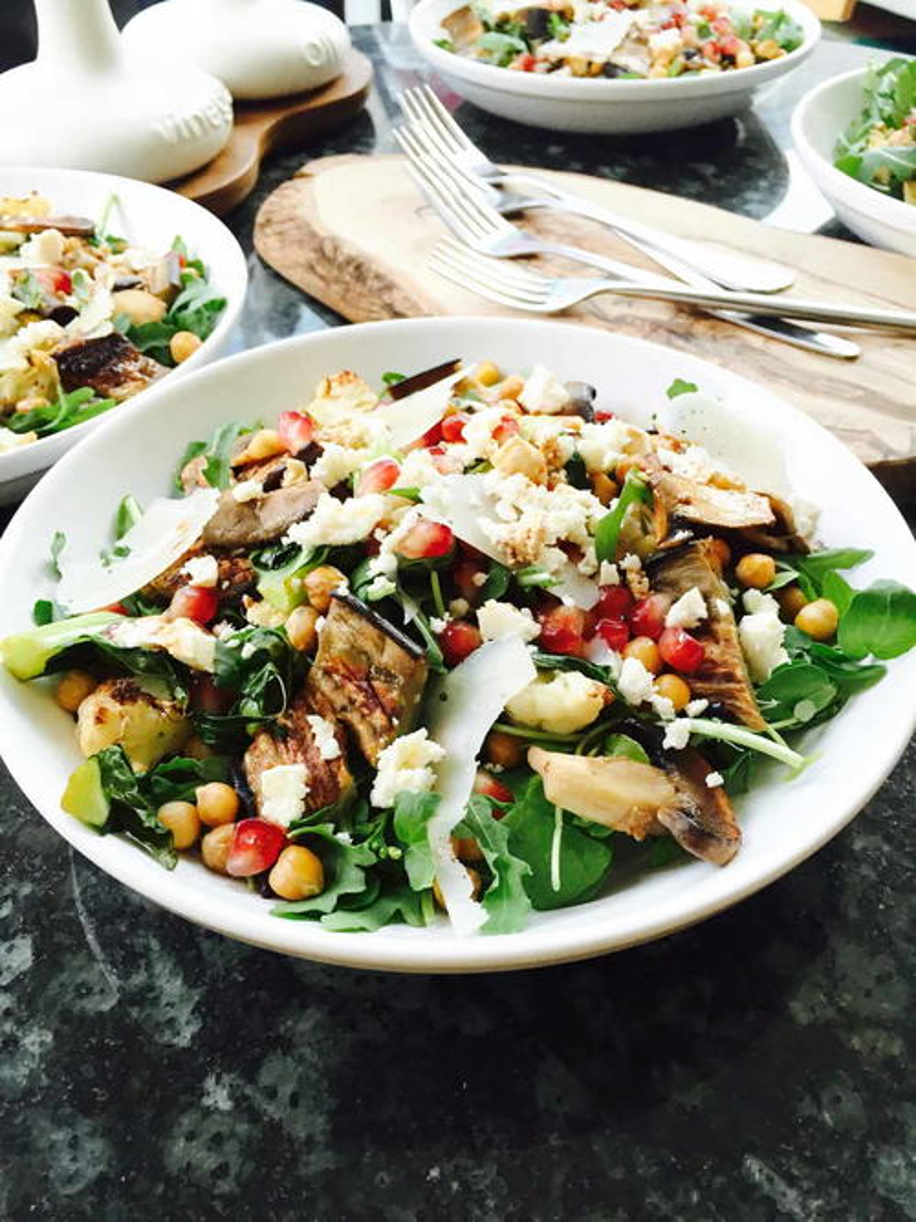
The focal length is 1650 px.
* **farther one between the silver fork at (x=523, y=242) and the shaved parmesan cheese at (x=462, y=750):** The silver fork.
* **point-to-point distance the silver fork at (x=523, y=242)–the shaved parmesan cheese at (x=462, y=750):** 307 mm.
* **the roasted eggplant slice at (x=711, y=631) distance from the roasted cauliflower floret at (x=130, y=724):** 145 mm.
